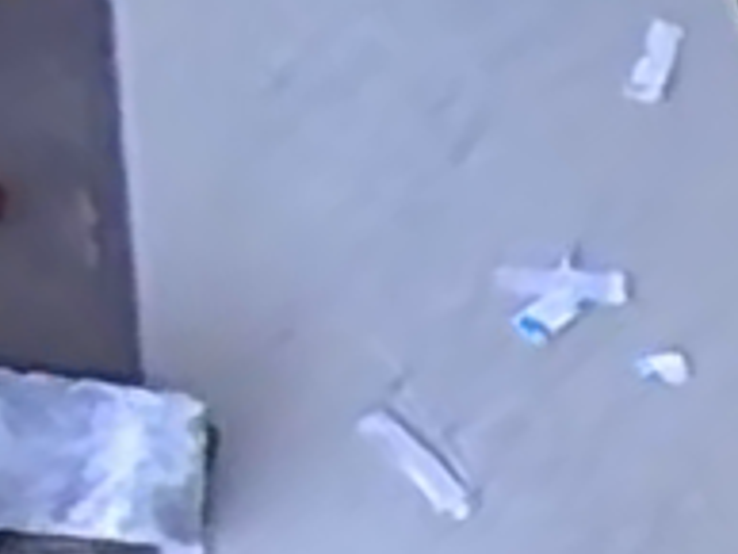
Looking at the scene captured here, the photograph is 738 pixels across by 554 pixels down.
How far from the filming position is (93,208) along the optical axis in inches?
19.90

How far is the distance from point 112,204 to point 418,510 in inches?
3.69

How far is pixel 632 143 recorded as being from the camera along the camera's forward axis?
527mm

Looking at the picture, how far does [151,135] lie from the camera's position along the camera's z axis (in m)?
0.516

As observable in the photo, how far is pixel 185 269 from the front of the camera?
0.492 meters

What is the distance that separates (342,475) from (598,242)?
0.260ft

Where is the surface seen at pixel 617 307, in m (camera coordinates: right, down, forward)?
(0.049, 0.006, 0.497)

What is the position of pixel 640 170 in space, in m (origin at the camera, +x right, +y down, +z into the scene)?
(0.057, -0.022, 0.523)

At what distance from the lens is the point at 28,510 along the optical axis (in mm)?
449

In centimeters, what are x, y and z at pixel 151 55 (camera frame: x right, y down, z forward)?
(-4.6, -4.7, 53.0)

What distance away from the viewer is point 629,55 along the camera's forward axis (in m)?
0.544

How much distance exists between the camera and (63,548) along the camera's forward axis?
0.454 m

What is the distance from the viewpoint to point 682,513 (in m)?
0.469

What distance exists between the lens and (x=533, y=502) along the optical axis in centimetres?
46.7
